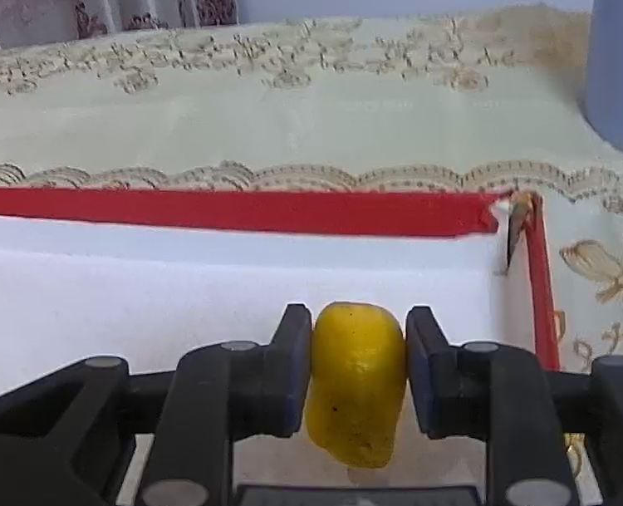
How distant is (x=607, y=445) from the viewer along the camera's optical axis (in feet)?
0.249

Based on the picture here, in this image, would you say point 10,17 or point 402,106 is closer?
point 402,106

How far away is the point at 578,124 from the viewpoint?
33.0 centimetres

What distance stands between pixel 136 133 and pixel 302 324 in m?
0.297

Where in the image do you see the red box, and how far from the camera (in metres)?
[208,208], 0.254 metres

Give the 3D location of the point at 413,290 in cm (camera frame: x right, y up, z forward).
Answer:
(3.9, -1.5, 23.5)

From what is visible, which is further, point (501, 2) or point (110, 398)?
point (501, 2)

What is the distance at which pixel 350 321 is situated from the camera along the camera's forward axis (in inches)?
5.07

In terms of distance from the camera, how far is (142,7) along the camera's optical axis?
1.150 metres

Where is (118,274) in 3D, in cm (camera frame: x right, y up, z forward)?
(-8.5, -1.1, 26.5)

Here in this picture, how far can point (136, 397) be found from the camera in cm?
8.9

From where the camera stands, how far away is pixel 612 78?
299 millimetres

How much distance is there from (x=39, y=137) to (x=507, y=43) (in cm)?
34.7

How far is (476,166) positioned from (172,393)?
25.4 centimetres

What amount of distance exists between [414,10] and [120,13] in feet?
1.903

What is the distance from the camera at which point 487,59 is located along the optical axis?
1.337 feet

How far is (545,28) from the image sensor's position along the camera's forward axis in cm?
44.7

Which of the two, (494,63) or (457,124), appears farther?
(494,63)
